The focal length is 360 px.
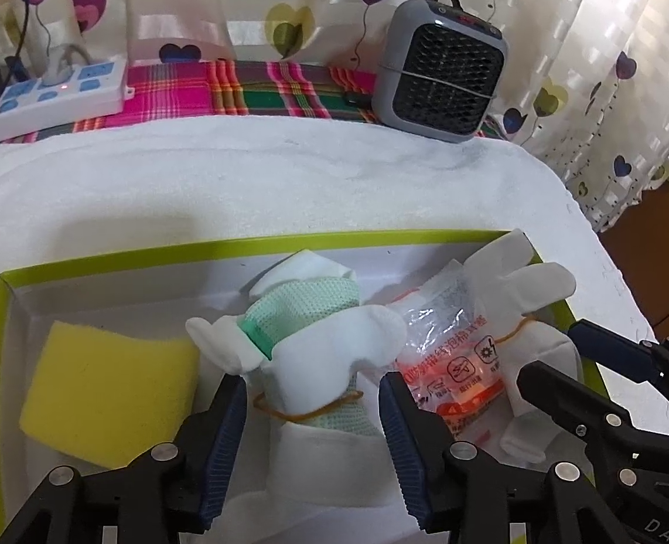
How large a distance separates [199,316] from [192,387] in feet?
0.16

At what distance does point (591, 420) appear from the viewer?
10.2cm

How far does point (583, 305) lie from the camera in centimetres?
24.4

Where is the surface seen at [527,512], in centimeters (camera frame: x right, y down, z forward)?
(4.6, 5.4, 6.1)

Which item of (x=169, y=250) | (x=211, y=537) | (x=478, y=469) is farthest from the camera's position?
(x=169, y=250)

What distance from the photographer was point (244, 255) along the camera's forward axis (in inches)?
5.68

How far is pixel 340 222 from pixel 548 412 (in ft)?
0.49

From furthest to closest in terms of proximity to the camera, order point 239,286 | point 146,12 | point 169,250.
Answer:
point 146,12
point 239,286
point 169,250

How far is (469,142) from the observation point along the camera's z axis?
349 mm

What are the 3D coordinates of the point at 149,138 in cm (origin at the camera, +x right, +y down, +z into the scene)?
(-13.0, -9.8, 22.1)

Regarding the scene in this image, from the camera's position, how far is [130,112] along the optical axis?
25.2 centimetres

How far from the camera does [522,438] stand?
5.91 inches

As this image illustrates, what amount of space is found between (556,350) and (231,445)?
147 millimetres

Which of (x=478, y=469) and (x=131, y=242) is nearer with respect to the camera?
(x=478, y=469)

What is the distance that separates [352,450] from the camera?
4.06 inches

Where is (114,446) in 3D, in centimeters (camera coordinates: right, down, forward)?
(-6.7, 5.4, 8.6)

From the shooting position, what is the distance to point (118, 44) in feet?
0.90

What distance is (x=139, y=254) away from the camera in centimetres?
12.6

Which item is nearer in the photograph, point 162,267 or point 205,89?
point 162,267

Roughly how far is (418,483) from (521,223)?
0.26 m

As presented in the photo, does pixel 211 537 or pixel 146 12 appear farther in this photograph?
pixel 146 12

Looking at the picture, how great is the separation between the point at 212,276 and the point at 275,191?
8.5 cm

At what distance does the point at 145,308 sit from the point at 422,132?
286mm
